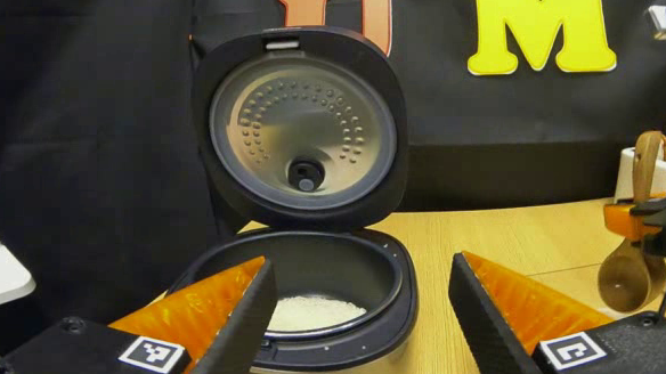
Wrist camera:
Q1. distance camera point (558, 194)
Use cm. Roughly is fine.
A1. 73 cm

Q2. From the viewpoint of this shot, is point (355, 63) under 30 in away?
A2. yes

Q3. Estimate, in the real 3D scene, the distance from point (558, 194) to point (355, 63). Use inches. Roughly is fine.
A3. 27 in

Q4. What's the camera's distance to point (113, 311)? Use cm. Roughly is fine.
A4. 86 cm

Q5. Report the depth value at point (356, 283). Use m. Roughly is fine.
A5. 0.39 m

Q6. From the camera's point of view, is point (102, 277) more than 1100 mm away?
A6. no

